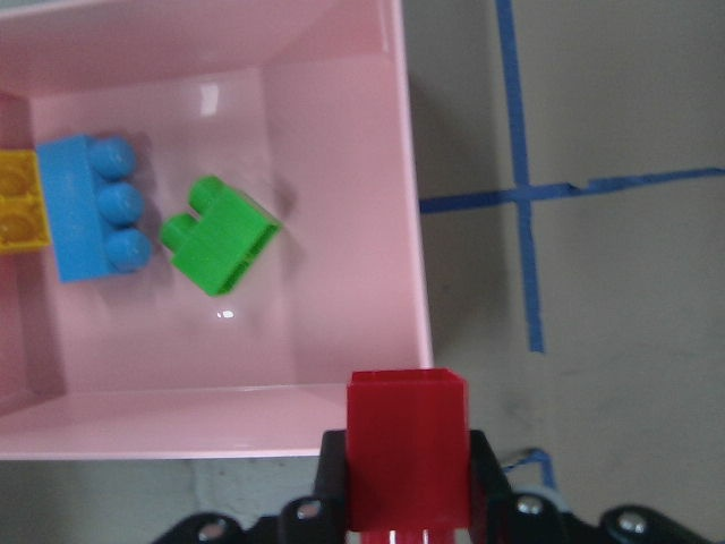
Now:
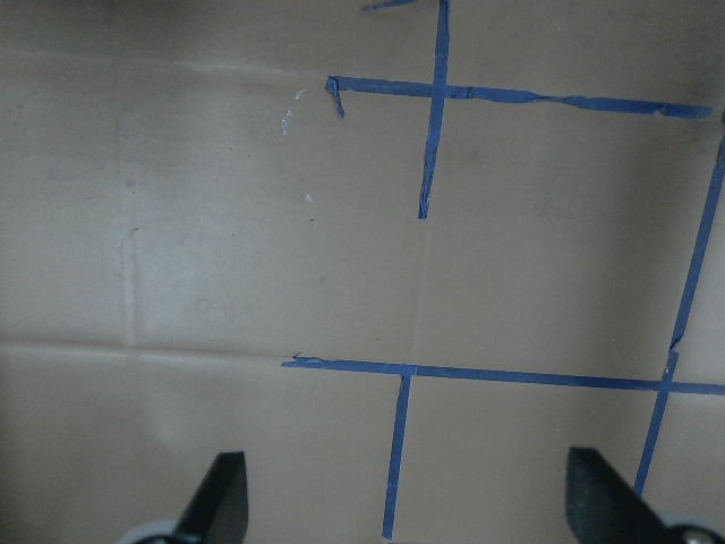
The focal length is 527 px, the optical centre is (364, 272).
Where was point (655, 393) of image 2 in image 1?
out of view
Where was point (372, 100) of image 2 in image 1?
out of view
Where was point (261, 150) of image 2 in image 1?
out of view
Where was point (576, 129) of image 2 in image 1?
out of view
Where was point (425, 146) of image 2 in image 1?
out of view
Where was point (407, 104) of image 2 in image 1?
out of view
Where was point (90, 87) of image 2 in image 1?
out of view
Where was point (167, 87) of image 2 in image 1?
out of view
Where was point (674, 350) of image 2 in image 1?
out of view
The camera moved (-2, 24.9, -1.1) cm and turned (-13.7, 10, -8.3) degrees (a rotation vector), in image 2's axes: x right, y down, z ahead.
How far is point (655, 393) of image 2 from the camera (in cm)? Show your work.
Same point in image 1: out of view, so can't triangulate
Depth by eye ~ 48.8 cm
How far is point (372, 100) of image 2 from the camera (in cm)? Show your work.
Same point in image 1: out of view, so can't triangulate
Depth by eye ~ 41.7 cm
